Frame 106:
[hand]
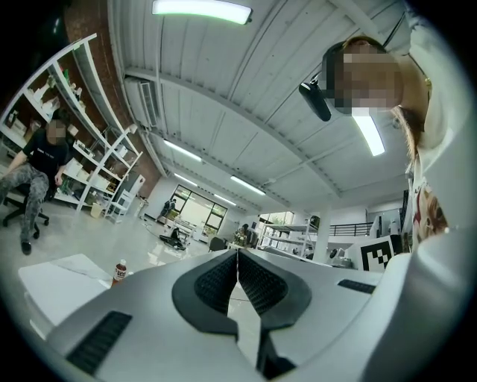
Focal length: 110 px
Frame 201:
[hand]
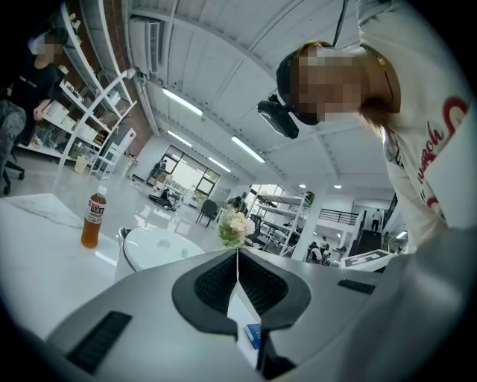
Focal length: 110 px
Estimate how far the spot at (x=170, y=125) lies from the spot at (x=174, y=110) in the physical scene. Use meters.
approximately 0.9 m
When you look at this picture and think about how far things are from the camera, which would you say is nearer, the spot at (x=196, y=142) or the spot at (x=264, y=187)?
the spot at (x=196, y=142)
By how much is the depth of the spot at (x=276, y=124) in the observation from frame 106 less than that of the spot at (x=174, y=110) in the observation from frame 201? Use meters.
1.4 m
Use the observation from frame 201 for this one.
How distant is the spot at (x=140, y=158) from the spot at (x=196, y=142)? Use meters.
approximately 3.2 m
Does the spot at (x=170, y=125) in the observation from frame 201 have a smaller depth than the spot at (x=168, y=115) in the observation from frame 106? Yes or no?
no
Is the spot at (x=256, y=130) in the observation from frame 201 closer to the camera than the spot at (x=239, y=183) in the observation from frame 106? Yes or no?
yes
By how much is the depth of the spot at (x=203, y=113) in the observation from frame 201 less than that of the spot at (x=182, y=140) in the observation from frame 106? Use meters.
0.4 m
